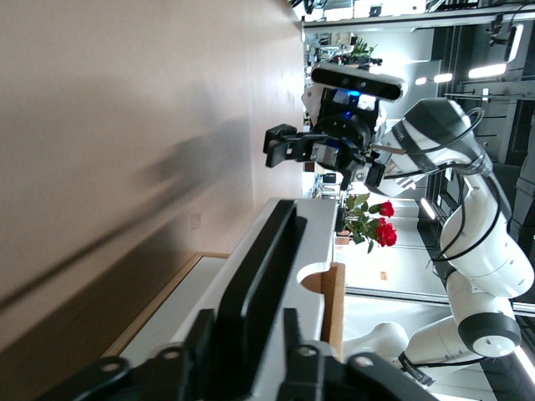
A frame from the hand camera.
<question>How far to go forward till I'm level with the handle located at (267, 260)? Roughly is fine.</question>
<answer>4 cm more.</answer>
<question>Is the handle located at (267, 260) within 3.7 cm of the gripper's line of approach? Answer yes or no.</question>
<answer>Yes.</answer>
